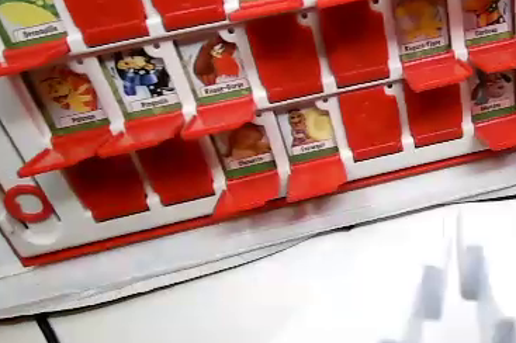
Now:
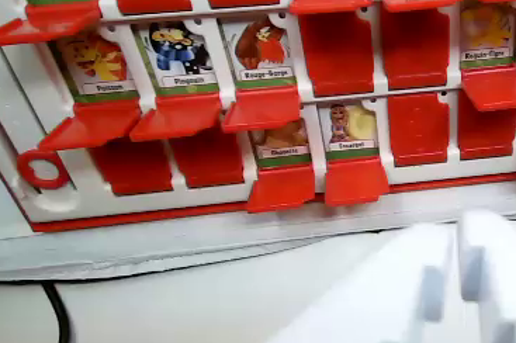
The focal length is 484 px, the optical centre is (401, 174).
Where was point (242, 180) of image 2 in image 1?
[213, 192]
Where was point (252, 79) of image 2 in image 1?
[211, 94]
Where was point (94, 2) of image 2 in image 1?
[63, 39]
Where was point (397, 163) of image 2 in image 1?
[355, 158]
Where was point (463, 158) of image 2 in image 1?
[417, 145]
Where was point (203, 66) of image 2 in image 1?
[165, 88]
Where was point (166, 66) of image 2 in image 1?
[132, 92]
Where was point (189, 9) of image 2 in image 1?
[146, 34]
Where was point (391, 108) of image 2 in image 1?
[342, 106]
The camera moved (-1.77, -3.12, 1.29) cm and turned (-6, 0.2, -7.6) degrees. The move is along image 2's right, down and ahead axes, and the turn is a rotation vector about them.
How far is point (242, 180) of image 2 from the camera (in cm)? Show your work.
In image 1: (213, 192)
Lens distortion: small
Corrected for the turn = (213, 192) rotated by (6, -0.2, 7.6) degrees = (213, 116)
Disparity in y = 116 - 180 = -64 px
Pixels from centre = 116 - 174 = -58 px
Depth = (focal length · move down - pixels from centre · move ahead) / disparity = (484 · (-3.12) - (-58) · 1.29) / (-64) = (-1510.08 - (-74.82)) / (-64) = -1435.26 / (-64) = 22.4 cm
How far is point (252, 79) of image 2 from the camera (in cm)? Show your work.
In image 1: (211, 94)
Lens distortion: small
Corrected for the turn = (211, 94) rotated by (6, -0.2, 7.6) degrees = (220, 15)
Disparity in y = 15 - 79 = -64 px
Pixels from centre = 15 - 174 = -159 px
Depth = (focal length · move down - pixels from centre · move ahead) / disparity = (484 · (-3.12) - (-159) · 1.29) / (-64) = (-1510.08 - (-205.11)) / (-64) = -1304.97 / (-64) = 20.4 cm
